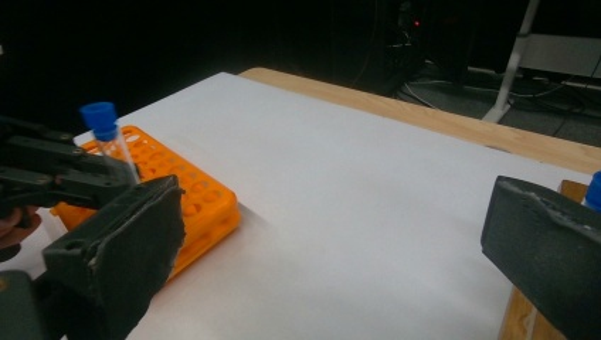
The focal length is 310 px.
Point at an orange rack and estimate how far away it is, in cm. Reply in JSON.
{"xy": [209, 201], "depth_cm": 29.6}
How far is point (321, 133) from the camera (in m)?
0.447
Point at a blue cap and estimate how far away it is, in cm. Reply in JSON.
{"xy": [98, 114], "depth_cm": 17.1}
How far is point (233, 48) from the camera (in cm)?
140.5
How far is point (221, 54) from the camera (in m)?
1.347
